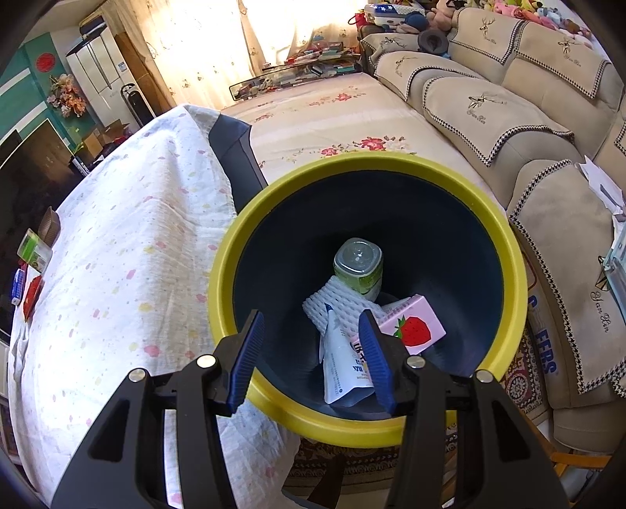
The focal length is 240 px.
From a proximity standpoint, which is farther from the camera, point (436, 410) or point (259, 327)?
point (259, 327)

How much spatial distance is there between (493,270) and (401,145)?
98.9cm

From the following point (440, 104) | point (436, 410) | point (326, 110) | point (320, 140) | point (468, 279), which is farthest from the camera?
point (326, 110)

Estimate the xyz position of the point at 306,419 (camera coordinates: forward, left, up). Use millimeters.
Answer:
(106, 2, -87)

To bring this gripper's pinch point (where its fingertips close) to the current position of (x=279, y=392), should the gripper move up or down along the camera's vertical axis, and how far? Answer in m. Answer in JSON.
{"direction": "down", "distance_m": 0.044}

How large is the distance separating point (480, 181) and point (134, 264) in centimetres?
102.5

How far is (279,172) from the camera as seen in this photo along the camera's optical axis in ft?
3.317

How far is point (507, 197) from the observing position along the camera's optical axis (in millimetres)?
599

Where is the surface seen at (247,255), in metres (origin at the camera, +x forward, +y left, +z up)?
(0.197, 0.053, 0.001)

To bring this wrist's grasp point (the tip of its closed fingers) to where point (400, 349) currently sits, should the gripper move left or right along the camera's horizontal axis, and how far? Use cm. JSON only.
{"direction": "right", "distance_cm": 3.4}

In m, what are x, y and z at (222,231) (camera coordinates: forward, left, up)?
(0.246, 0.095, 0.027)

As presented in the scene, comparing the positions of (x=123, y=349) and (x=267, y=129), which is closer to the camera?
(x=123, y=349)

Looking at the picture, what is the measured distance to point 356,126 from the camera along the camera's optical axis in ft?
3.661

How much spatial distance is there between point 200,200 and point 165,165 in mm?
62

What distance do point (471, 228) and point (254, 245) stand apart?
18.8 centimetres

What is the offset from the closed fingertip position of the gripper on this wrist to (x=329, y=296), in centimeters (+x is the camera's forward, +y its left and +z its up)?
(13.6, -1.9, -0.8)

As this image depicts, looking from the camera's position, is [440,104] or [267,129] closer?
[440,104]

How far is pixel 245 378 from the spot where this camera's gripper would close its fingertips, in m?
0.058

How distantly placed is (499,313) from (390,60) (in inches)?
67.77

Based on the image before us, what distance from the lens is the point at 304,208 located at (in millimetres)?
231

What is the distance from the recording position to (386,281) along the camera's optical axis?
0.298 meters

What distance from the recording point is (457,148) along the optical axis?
2.821 feet

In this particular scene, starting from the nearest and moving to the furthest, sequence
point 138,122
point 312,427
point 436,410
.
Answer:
point 436,410, point 312,427, point 138,122

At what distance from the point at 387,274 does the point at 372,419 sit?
20.3 centimetres

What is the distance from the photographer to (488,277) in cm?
15.1

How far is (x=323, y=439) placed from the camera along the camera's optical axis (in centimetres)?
9.8

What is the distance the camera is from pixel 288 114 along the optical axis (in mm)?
1389
